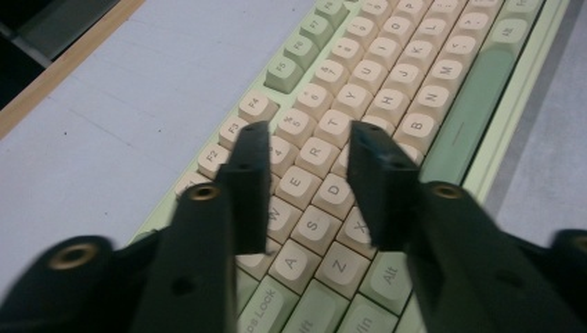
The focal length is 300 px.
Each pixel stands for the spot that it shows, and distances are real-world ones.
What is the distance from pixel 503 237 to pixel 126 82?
0.311 meters

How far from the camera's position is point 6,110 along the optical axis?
348mm

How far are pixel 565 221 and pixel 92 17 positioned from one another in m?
1.756

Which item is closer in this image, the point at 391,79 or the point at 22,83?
the point at 391,79

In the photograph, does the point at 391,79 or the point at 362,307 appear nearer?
the point at 362,307

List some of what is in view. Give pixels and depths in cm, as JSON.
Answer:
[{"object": "keyboard", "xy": [386, 104], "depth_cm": 15.4}]

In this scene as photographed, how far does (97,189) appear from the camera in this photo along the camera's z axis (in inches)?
8.82

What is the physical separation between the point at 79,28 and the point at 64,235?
60.28 inches

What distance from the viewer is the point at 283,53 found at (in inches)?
7.27

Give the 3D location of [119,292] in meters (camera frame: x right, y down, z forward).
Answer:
(-0.035, 0.025, 0.060)

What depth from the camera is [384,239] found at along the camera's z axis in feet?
0.282

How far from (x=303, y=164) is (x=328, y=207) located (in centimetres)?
2.6

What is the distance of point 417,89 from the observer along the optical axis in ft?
0.523

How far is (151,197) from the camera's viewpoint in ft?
0.676

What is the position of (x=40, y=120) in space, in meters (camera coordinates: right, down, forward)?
(-0.247, -0.046, 0.290)

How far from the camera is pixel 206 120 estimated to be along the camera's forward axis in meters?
0.228

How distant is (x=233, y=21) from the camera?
0.282 meters

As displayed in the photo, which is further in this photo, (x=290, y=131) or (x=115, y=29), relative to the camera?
(x=115, y=29)
